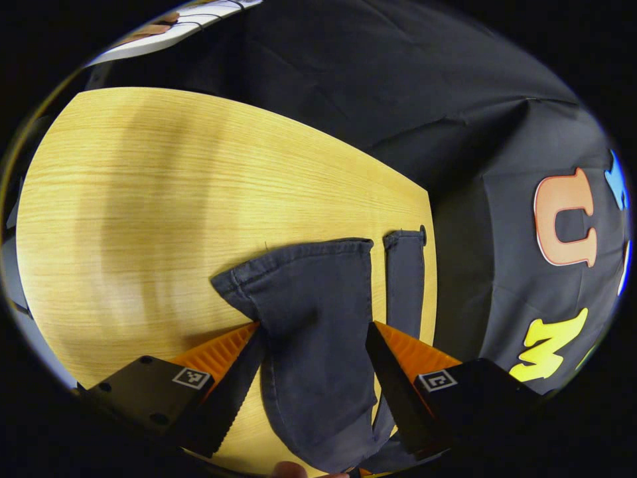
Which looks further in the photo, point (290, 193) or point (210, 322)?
point (290, 193)

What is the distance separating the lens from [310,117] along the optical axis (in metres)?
0.550

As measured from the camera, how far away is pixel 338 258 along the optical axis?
7.90 inches

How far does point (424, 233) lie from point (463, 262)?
18.0 centimetres

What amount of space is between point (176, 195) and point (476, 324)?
0.705 metres

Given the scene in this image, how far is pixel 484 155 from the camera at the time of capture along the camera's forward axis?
0.414 m

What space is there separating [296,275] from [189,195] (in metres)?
0.101

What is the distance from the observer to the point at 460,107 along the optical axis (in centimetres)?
38.3

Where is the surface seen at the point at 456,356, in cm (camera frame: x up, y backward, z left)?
(-42.7, -47.6, -44.2)

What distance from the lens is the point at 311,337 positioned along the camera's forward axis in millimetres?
162

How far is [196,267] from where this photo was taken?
0.110 meters

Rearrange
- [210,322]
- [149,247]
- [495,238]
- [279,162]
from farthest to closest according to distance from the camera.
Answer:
[495,238], [279,162], [210,322], [149,247]

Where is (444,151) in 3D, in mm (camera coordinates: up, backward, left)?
(303, -505, -374)

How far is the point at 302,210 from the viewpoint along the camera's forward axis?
0.584ft

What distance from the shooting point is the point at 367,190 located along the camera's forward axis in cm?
26.7

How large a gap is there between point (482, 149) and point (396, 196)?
1.289 ft

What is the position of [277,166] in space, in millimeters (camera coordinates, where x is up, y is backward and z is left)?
(67, -162, 33)

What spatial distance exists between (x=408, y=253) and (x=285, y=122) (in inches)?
11.06

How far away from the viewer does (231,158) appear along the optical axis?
132mm

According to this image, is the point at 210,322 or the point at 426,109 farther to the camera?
the point at 426,109

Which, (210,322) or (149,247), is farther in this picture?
(210,322)

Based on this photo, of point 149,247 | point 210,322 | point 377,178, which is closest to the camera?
point 149,247

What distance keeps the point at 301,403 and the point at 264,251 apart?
16.2 cm
